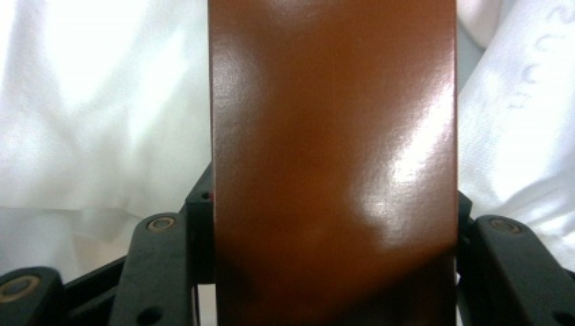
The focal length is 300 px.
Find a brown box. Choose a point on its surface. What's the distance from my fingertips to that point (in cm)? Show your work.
Where the fingertips would meet: pixel (313, 168), depth ≈ 11.2 cm
Brown box: pixel (332, 163), depth ≈ 6.9 cm
Forward = object depth - fingertip depth = 6.9 - 11.2 = -4.3 cm
Right of the fingertips ≈ 0.1 cm
Down from the fingertips ≈ -0.2 cm
Distance = √(forward² + right² + down²) = √((-4.3)² + 0.1² + (-0.2)²) = 4.3 cm
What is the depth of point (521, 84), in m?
0.127
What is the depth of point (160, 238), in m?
0.069
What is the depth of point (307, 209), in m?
0.070
